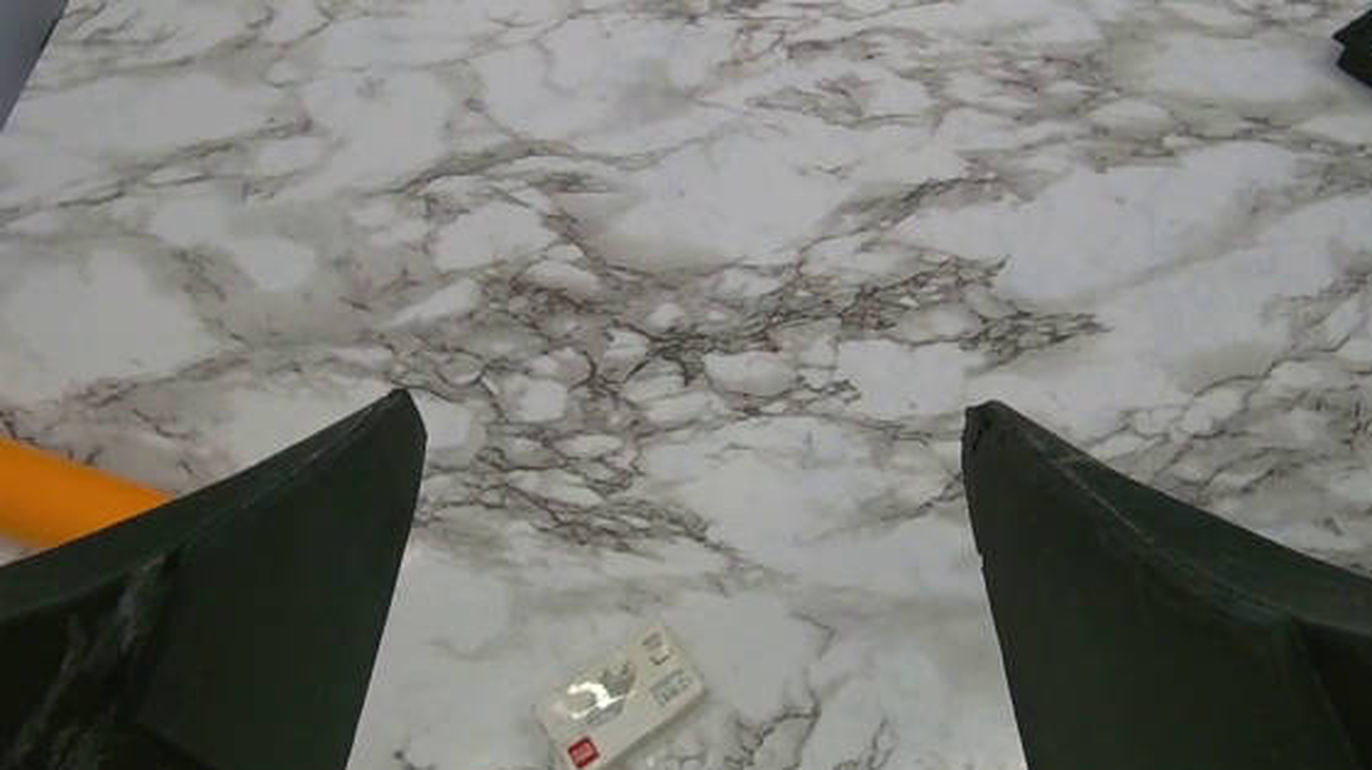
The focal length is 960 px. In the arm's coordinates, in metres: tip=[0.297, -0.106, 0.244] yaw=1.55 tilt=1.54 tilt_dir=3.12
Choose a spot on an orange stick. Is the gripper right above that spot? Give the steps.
Orange stick: pixel (30, 495)
Spot straight below the gripper: (704, 766)
Gap right in the picture ≈ -0.248 m
Gap up in the picture ≈ 0.083 m
Picture right, in the arm's axes = (cos(yaw), sin(yaw)) = (cos(1.55), sin(1.55)) = (0.021, 1.000)
Picture up, in the arm's axes = (-sin(yaw), cos(yaw)) = (-1.000, 0.021)
Move = gap right · picture right + gap up · picture up = -0.248 · (0.021, 1.000) + 0.083 · (-1.000, 0.021) = (-0.088, -0.246) m
Goal = tip + move = (0.297, -0.106) + (-0.088, -0.246) = (0.209, -0.352) m
Distance to move = √((-0.088)² + (-0.246)²) = 0.261 m
Lined up (within 0.02 m)? 0.261 ≥ 0.02, so no
